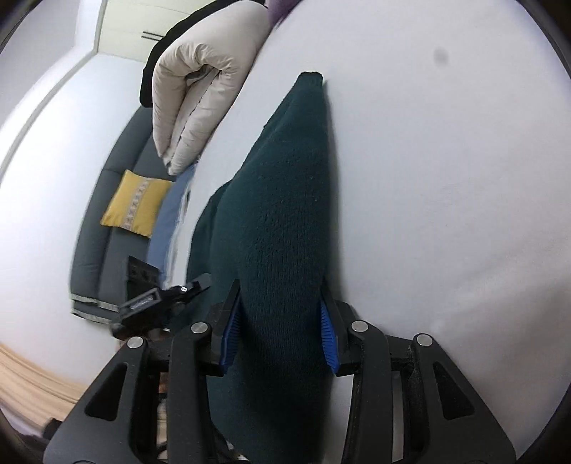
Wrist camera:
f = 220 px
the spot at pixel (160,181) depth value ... 1.415 meters
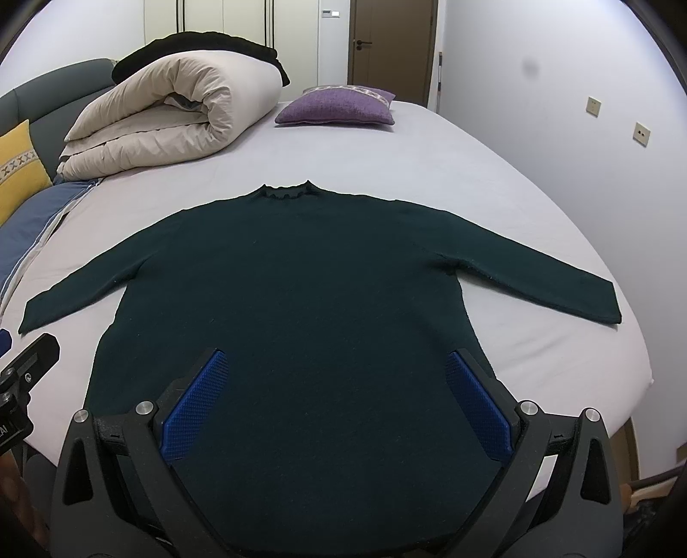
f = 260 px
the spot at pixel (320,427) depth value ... 0.218 meters
